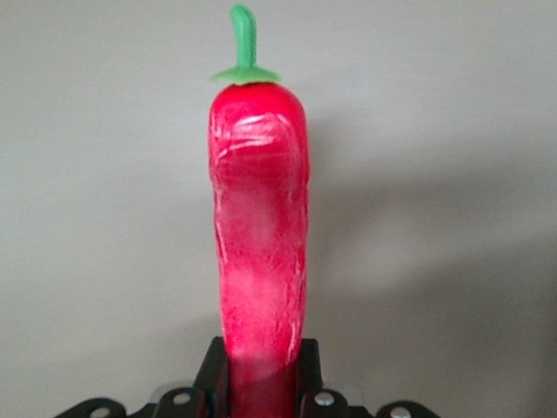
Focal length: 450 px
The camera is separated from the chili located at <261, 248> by 0.129m.
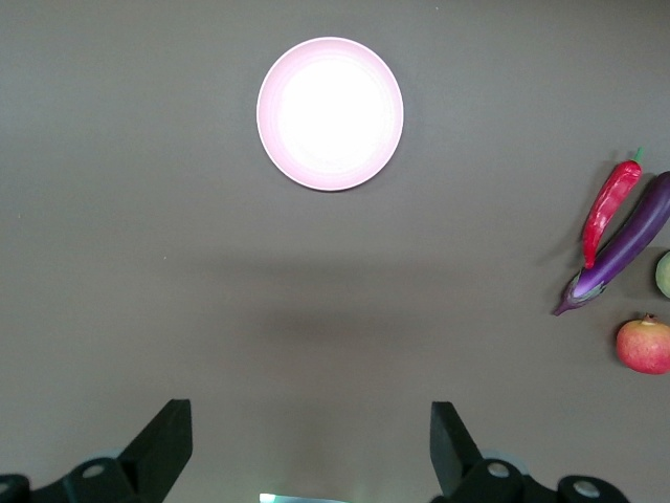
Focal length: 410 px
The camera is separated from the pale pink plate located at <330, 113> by 0.555m.
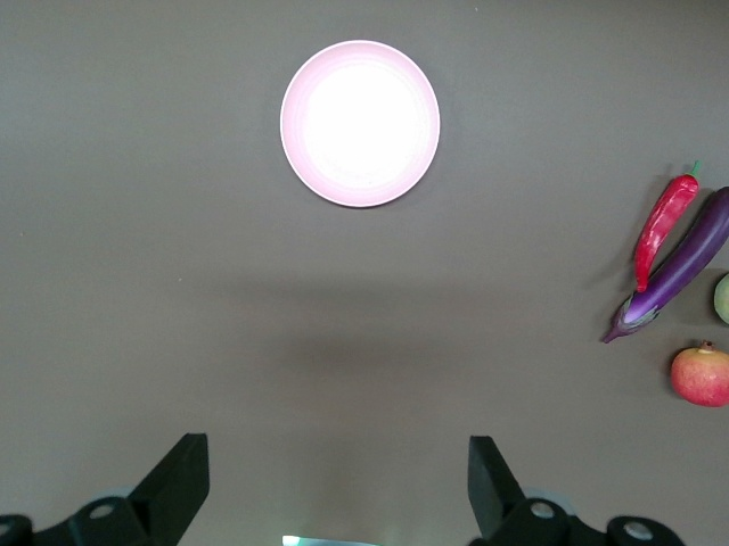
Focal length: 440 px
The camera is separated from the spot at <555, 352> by 0.622m.
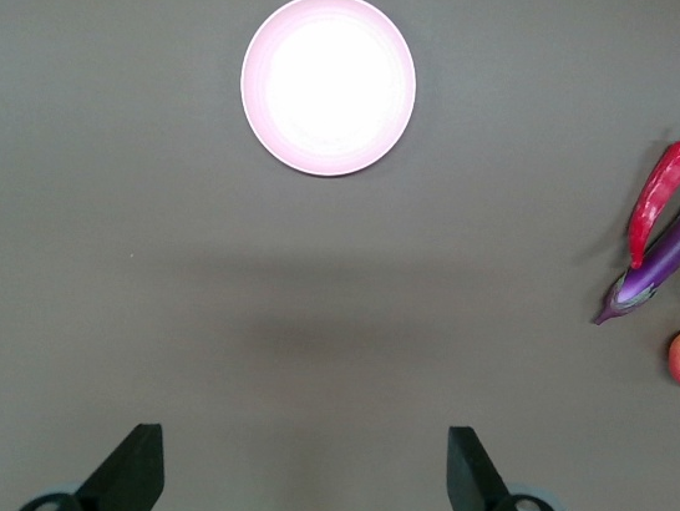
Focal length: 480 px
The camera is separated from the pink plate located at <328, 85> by 0.555m.
